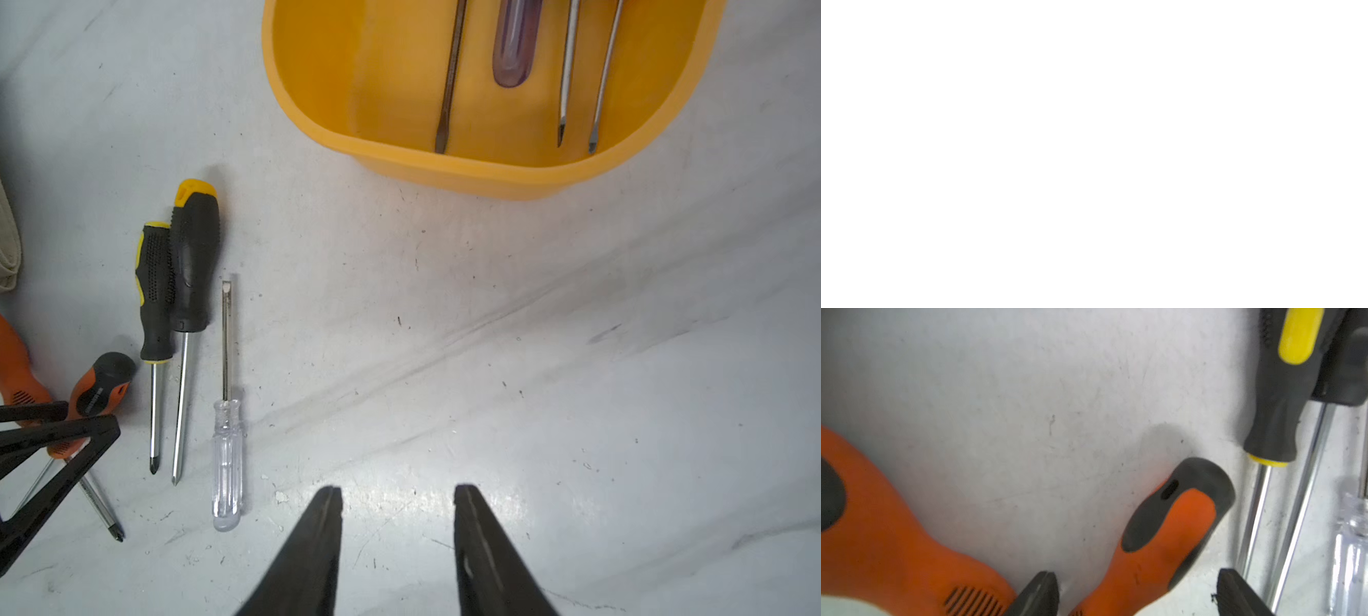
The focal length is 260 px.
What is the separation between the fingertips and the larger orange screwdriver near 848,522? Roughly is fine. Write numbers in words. eight centimetres
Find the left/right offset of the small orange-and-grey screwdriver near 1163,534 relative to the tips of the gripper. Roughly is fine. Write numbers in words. right by one centimetre
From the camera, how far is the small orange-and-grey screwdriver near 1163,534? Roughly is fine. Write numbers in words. eight centimetres
